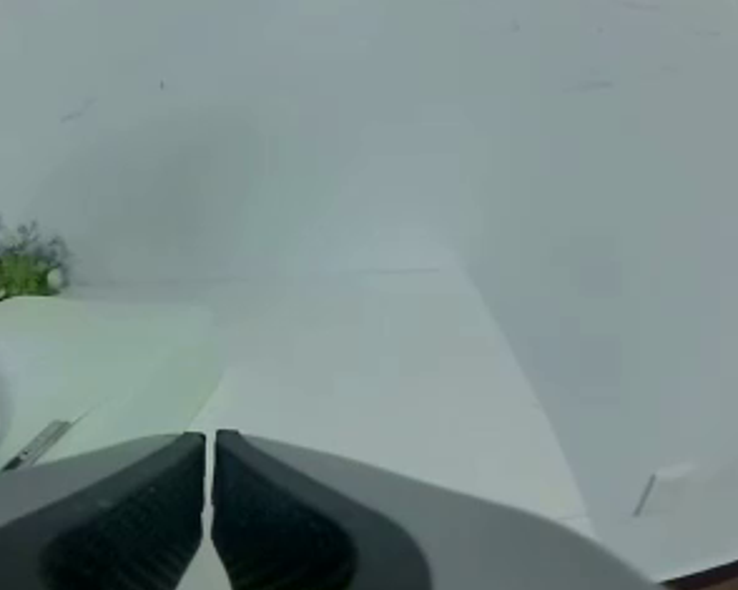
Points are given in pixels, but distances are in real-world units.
The distance of the spot at pixel (179, 71) from the spot at pixel (375, 227) is about thirty-two centimetres.
Measured from the camera, the spot at pixel (179, 71) is forty centimetres away.
The spot at pixel (357, 239) is at a depth of forty-seven centimetres.
Checking the spot at pixel (307, 279) against the spot at pixel (325, 56), the farther from the camera turns out to be the spot at pixel (307, 279).
The camera's distance to the spot at pixel (322, 262) comes out to forty-nine centimetres.
Between the spot at pixel (375, 227) and the spot at pixel (495, 470), the lens is nearest to the spot at pixel (495, 470).
